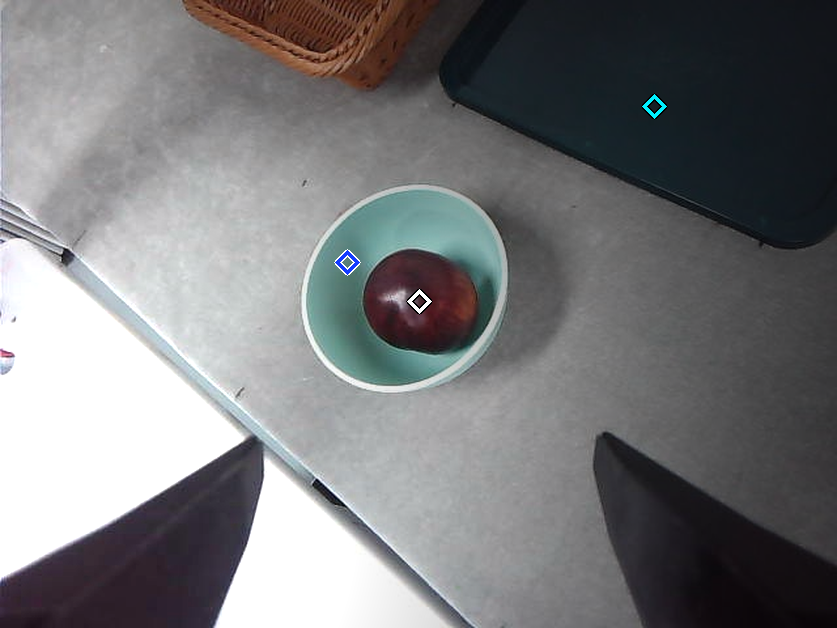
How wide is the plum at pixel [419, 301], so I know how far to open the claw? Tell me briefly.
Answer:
The true width of the plum at pixel [419, 301] is 65 mm.
